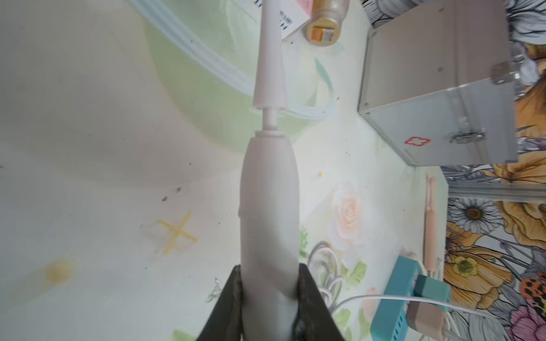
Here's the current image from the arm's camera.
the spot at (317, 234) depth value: 261 mm
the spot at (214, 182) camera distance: 176 mm
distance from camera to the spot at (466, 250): 678 mm
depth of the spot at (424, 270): 498 mm
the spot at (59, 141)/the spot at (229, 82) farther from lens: the spot at (229, 82)
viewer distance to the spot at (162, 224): 150 mm
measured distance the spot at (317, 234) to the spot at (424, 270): 414 mm
